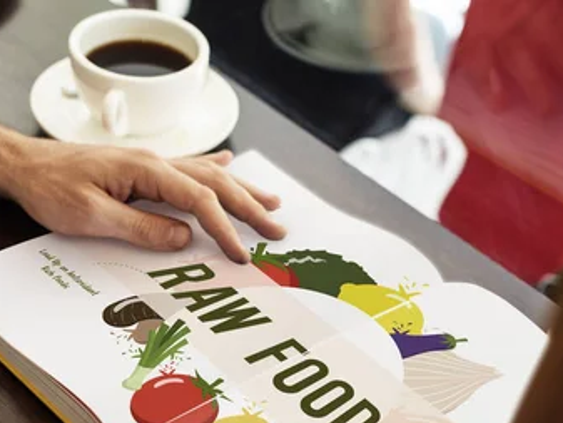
Measured from the camera, the white saucer is 1117 mm away.
Seen from the camera, the white coffee cup lies at a depth of 1089 mm.
In camera coordinates, the surface at column 211, row 206 has a depth of 1029 mm.
